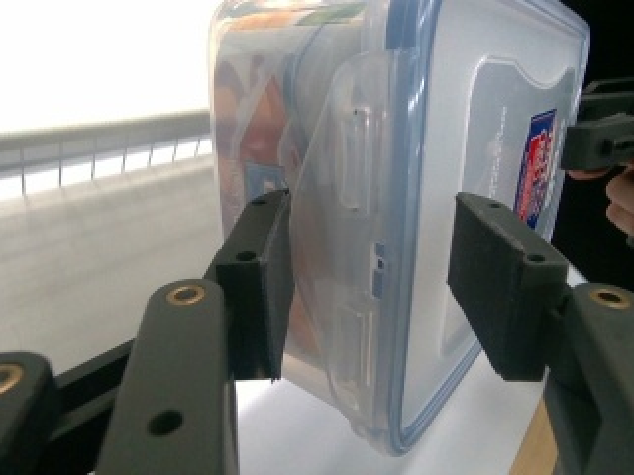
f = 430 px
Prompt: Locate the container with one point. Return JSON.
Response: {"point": [401, 149]}

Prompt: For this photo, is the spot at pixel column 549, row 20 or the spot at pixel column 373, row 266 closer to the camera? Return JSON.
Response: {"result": "spot at pixel column 373, row 266"}

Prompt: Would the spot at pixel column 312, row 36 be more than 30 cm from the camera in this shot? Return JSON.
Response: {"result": false}

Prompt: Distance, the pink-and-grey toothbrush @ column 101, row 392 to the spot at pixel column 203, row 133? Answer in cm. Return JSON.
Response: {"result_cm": null}

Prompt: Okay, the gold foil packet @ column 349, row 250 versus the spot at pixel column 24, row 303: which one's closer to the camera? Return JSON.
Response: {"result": null}

